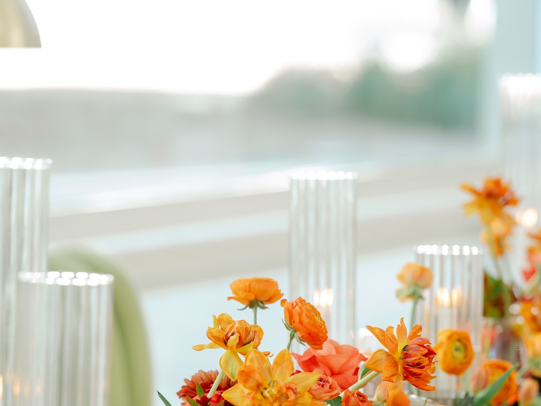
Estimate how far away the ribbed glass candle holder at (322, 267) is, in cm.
391.8
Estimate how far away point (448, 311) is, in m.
3.934
